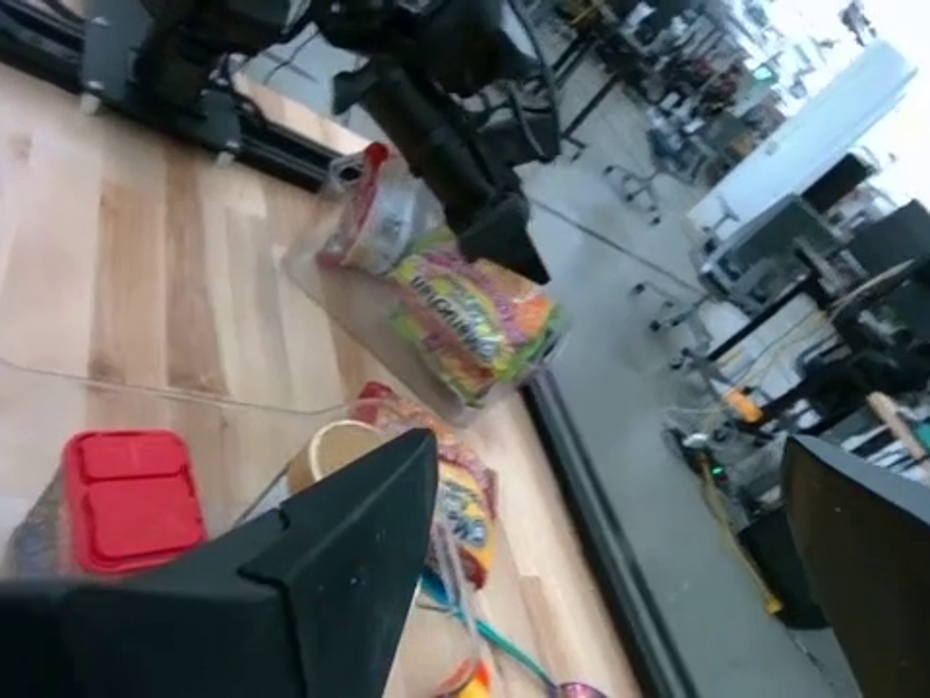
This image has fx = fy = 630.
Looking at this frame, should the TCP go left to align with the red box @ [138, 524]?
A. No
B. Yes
B.
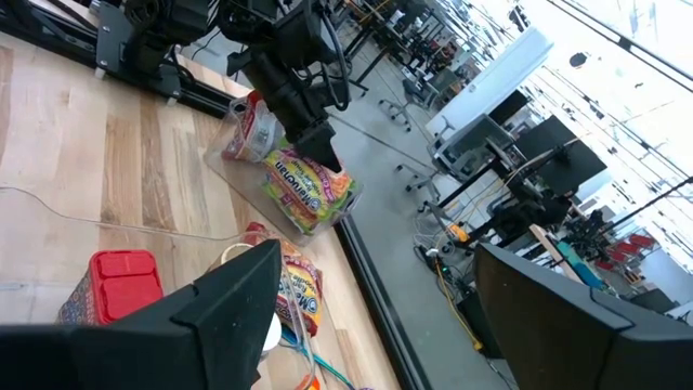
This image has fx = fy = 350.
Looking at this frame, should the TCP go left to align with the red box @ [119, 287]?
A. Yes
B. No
A.
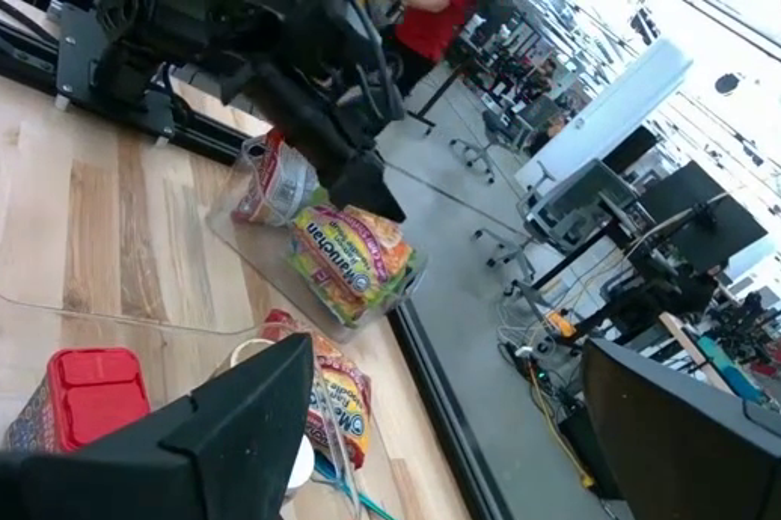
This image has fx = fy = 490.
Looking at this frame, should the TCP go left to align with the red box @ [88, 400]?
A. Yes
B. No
A.
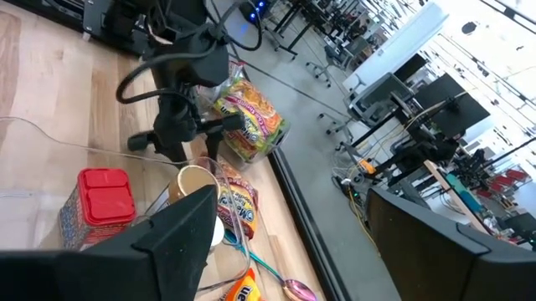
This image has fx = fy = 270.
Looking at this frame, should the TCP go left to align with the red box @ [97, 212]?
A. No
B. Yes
B.
